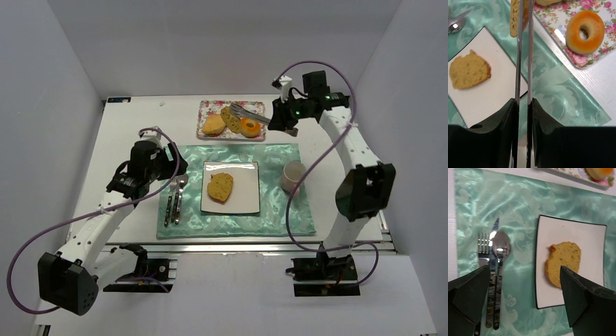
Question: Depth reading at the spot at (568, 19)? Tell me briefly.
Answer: Somewhere near 348 millimetres.

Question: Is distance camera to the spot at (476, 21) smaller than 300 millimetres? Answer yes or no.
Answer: no

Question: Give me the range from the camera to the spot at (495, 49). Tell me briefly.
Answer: 371 millimetres, roughly.

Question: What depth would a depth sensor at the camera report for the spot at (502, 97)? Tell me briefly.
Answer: I'd say 366 millimetres.

